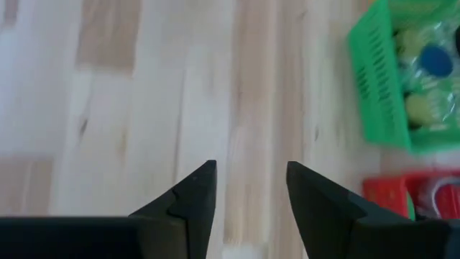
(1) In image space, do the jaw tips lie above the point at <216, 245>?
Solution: yes
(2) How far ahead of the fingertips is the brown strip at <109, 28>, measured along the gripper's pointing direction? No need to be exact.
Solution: about 0.12 meters
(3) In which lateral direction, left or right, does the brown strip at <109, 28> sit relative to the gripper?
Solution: left
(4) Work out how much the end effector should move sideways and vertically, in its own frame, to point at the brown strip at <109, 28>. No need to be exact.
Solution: left 0.12 meters; up 0.07 meters
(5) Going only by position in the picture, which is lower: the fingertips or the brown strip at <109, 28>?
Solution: the fingertips
